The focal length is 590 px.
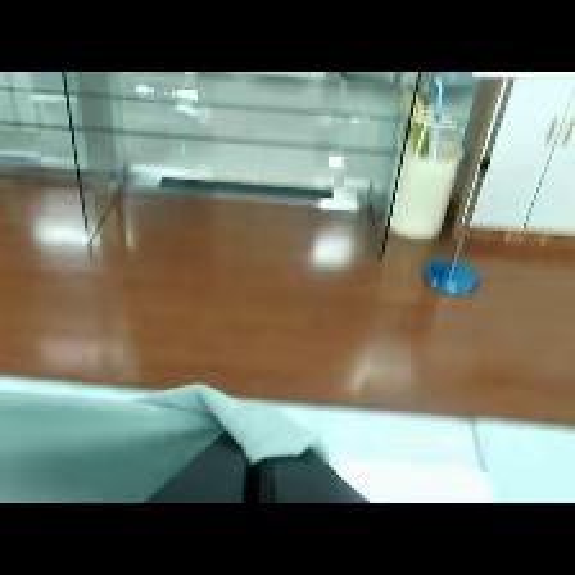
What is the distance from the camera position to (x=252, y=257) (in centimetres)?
103.4

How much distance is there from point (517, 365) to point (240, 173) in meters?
0.594

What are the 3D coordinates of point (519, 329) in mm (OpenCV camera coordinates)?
(411, 15, 896)

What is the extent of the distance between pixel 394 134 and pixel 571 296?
1.317 feet

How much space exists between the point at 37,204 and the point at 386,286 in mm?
681

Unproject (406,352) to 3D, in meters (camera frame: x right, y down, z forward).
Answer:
(0.228, 0.048, 0.853)

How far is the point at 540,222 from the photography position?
3.492 ft

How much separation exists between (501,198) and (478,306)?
22.6 centimetres

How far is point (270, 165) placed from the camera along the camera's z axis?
3.600ft

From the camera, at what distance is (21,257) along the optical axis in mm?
1005

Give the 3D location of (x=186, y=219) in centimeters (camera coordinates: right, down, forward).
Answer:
(-12.1, -19.3, 113.0)

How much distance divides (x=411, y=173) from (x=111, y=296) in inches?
21.45

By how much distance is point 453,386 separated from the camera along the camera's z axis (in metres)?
0.798

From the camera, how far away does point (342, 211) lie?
116.8cm

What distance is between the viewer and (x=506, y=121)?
37.03 inches

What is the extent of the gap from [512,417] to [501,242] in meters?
0.458

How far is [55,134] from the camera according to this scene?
1.084 metres

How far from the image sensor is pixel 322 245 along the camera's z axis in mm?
1071
